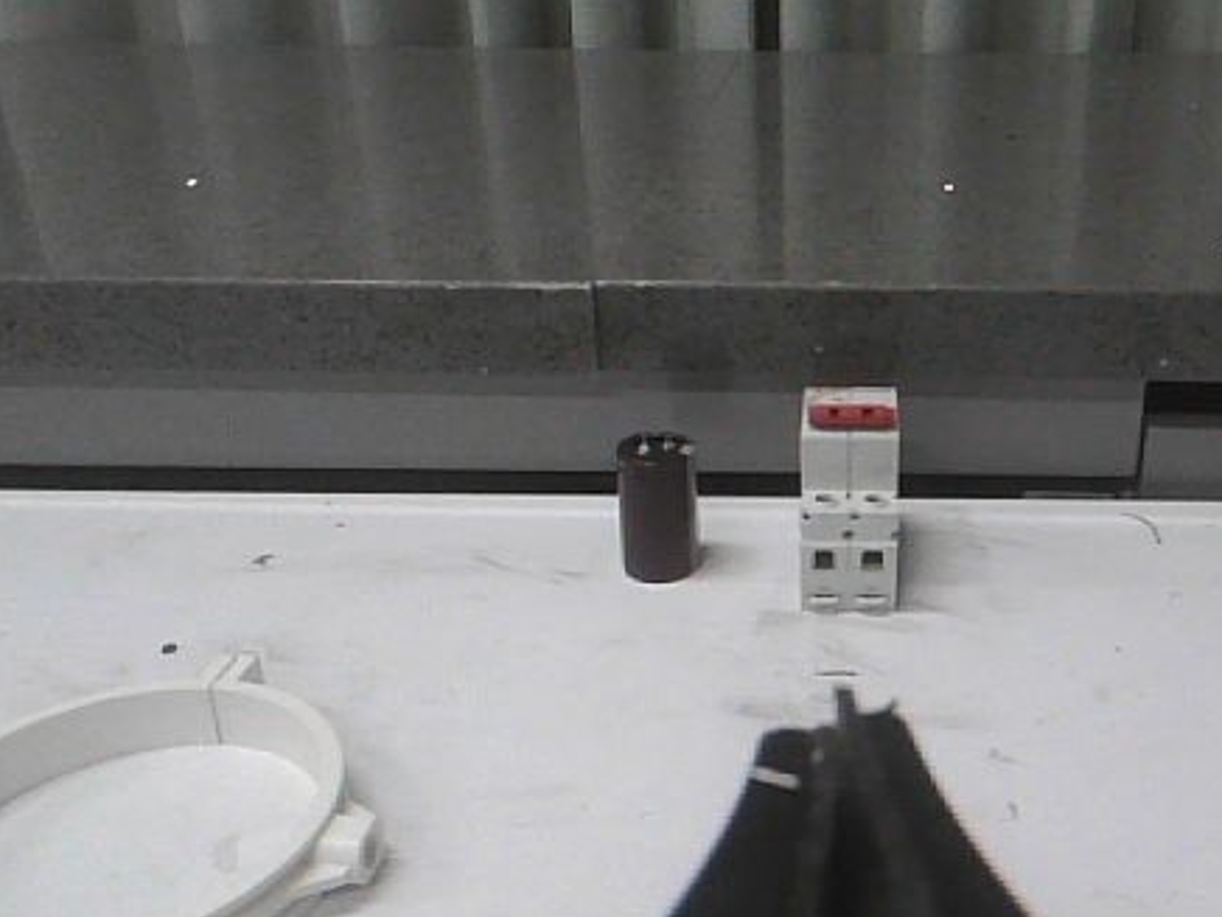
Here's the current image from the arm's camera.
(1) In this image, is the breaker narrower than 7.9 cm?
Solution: yes
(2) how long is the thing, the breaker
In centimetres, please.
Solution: 8.1
